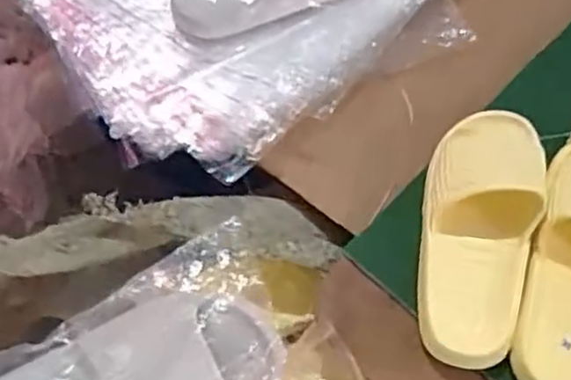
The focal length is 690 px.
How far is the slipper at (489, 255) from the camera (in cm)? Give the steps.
Edges: (495, 110), (463, 369)
Real size across the line of sight ≈ 22.6 cm
Apparent size = √((495 - 463)² + (369 - 110)²) = 261 px
Distance = focal length · real size / apparent size = 690 · 22.6 / 261 = 59.7 cm
